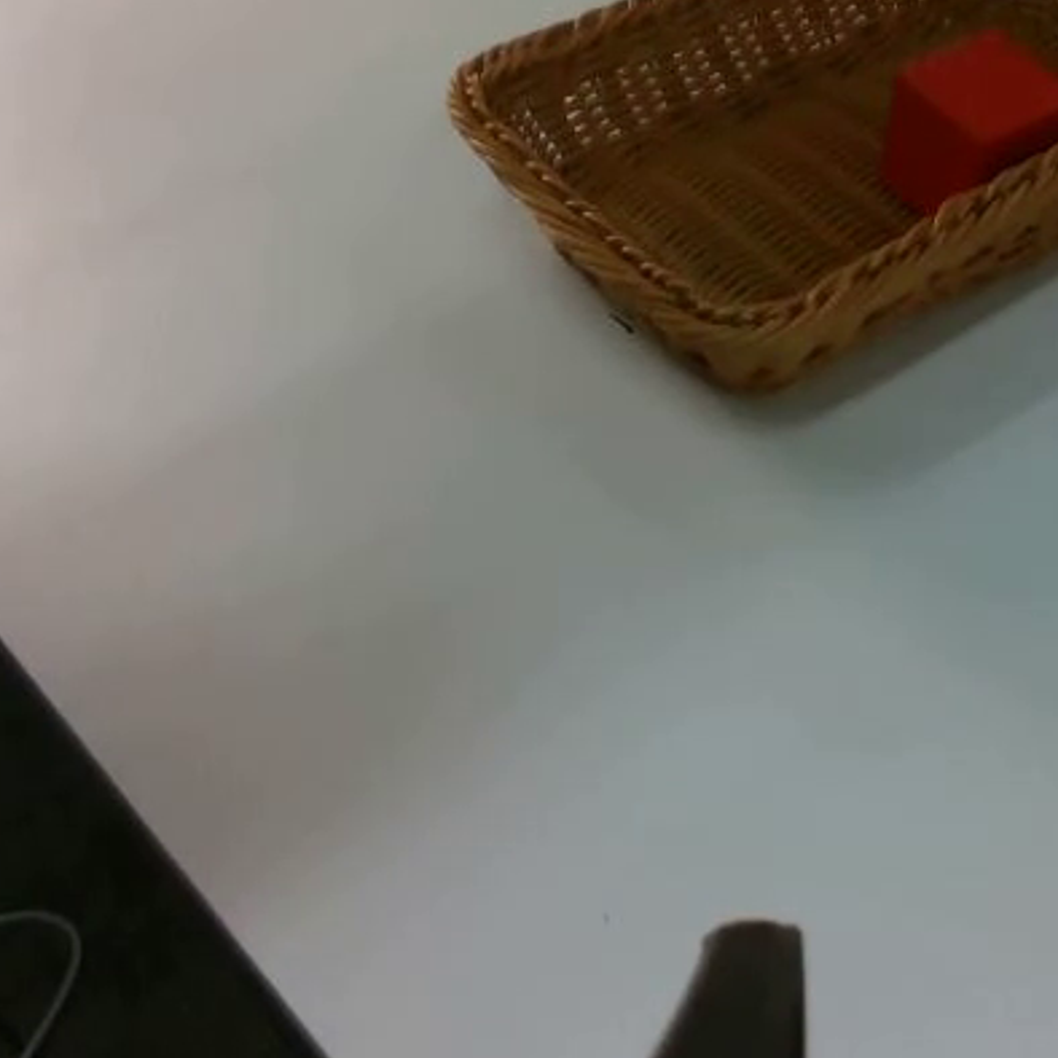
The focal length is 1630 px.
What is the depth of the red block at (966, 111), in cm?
58.2
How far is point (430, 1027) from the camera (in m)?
0.425
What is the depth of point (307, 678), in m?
0.504
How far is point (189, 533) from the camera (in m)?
0.547
